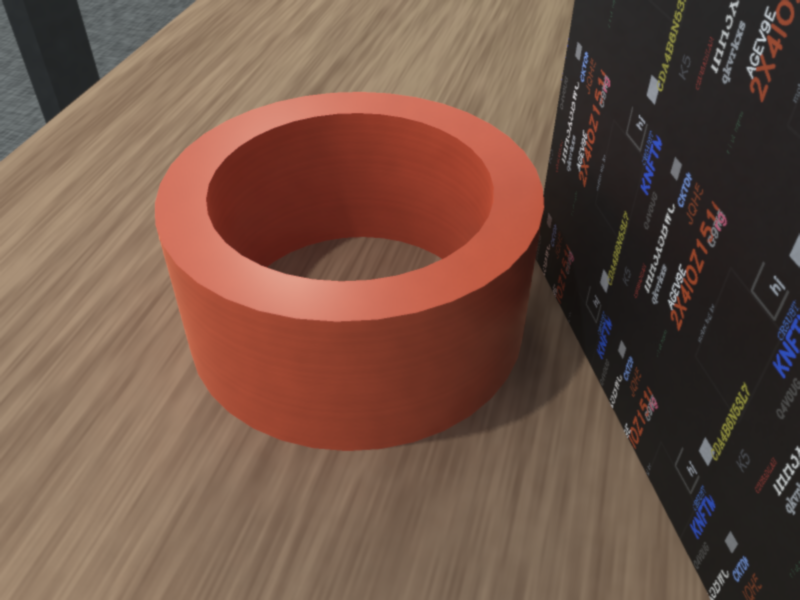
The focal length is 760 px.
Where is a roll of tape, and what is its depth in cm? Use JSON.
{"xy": [362, 332], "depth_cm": 16.8}
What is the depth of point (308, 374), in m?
0.179
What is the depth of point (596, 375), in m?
0.216
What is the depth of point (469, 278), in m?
0.176
